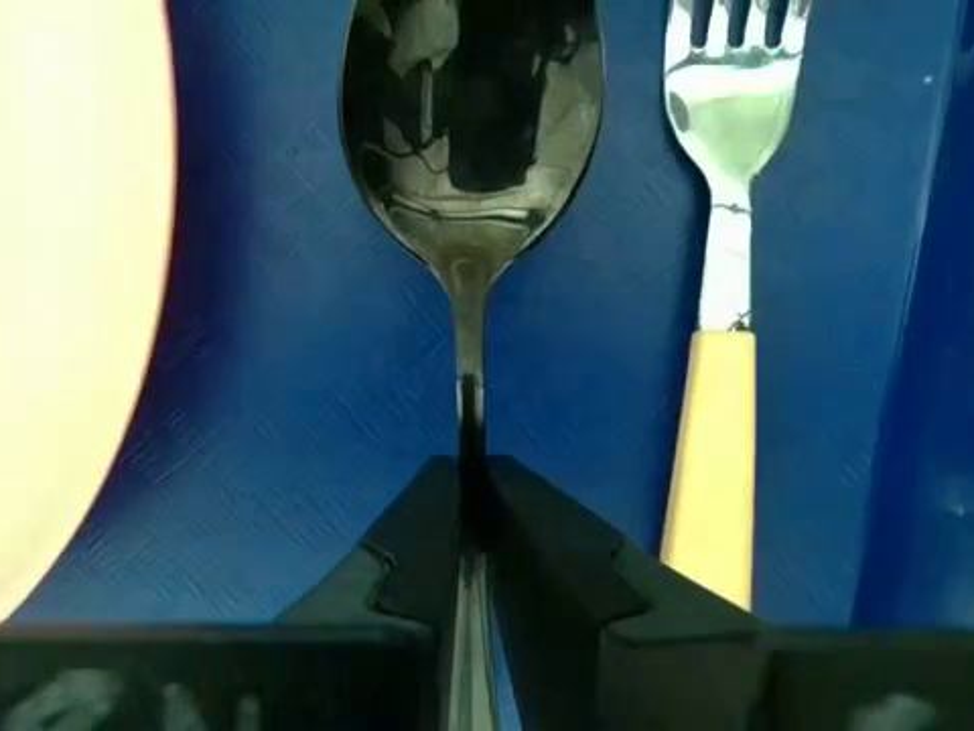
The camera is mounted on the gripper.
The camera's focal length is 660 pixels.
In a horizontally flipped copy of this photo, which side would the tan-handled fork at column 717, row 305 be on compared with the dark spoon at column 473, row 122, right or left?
Left.
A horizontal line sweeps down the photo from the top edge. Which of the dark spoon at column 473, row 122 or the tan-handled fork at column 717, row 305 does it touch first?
The dark spoon.
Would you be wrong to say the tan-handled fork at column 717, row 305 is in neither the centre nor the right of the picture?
Yes.
